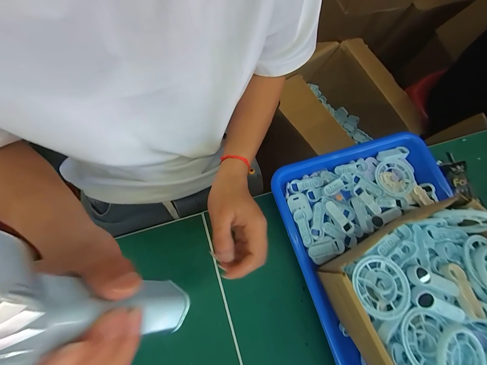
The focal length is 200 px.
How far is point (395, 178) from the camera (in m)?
0.31
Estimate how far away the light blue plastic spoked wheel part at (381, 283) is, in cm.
20.9
